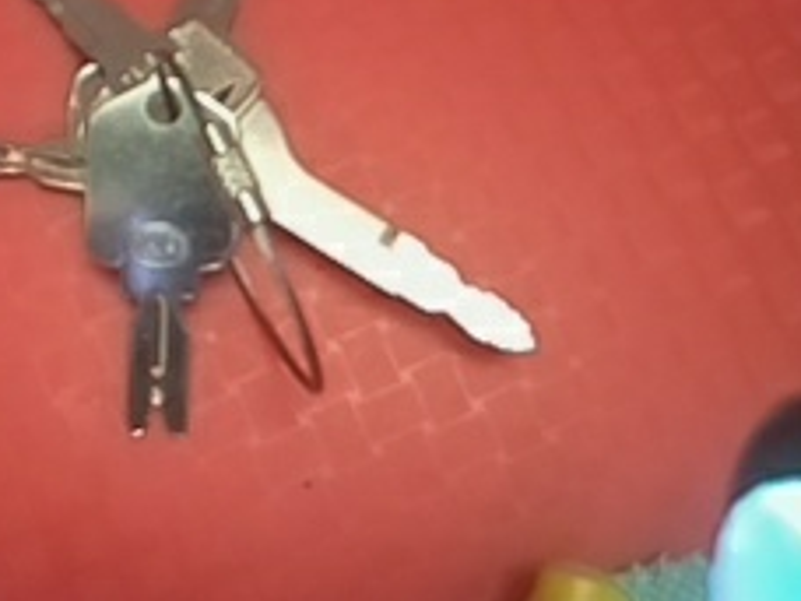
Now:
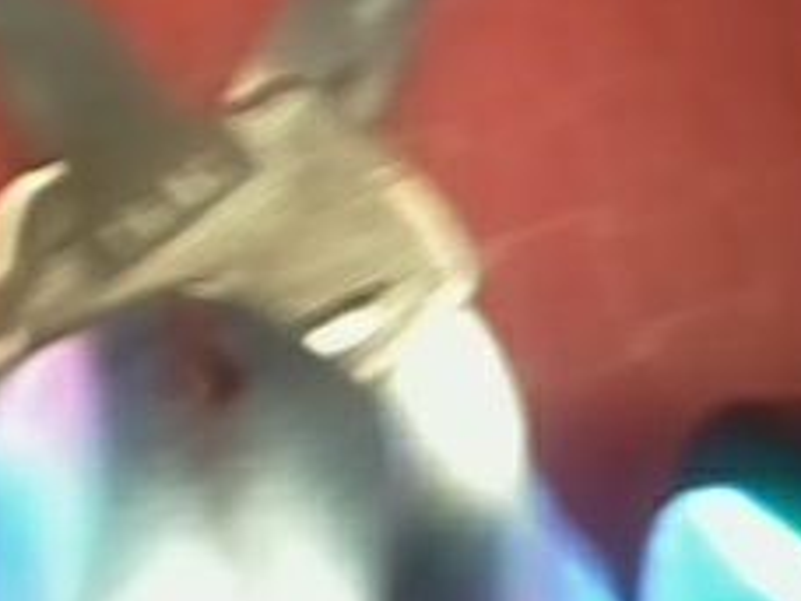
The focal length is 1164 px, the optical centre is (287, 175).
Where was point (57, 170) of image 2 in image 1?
[97, 64]
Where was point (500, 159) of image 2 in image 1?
[285, 48]
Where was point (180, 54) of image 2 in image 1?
[146, 17]
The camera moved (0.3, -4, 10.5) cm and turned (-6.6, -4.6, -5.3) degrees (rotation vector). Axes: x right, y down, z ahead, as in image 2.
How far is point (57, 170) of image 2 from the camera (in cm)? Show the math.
In image 1: (97, 64)
Lens distortion: small
With the camera's turn undone = (97, 64) rotated by (6.6, 4.6, 5.3) degrees = (207, -85)
Parallax in y = -85 - 170 = -255 px
Pixels from centre = -85 - 175 = -260 px
Depth = (focal length * move down - pixels from centre * move ahead) / parallax = (1164 * (-4) - (-260) * 10.5) / (-255) = (-4656 - (-2730)) / (-255) = -1926 / (-255) = 7.6 cm
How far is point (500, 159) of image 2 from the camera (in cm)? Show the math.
In image 1: (285, 48)
Lens distortion: small
With the camera's turn undone = (285, 48) rotated by (6.6, 4.6, 5.3) degrees = (398, -86)
Parallax in y = -86 - 159 = -245 px
Pixels from centre = -86 - 175 = -261 px
Depth = (focal length * move down - pixels from centre * move ahead) / parallax = (1164 * (-4) - (-261) * 10.5) / (-245) = (-4656 - (-2740.5)) / (-245) = -1915.5 / (-245) = 7.8 cm
